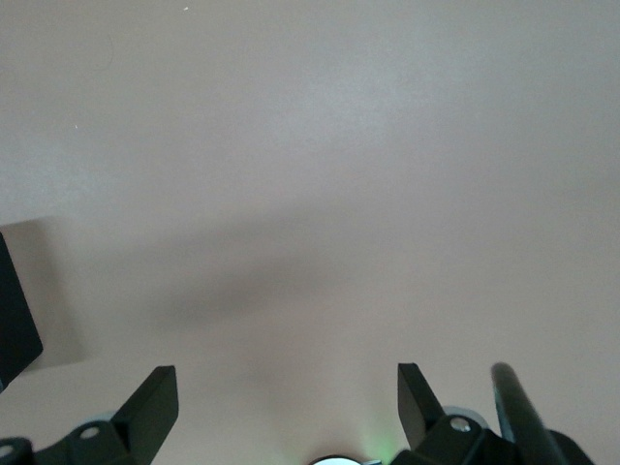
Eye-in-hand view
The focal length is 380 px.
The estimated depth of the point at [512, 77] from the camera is 561mm.
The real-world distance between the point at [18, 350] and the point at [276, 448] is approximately 460mm.
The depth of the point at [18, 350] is 574mm.
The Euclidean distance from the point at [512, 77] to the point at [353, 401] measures 596mm.
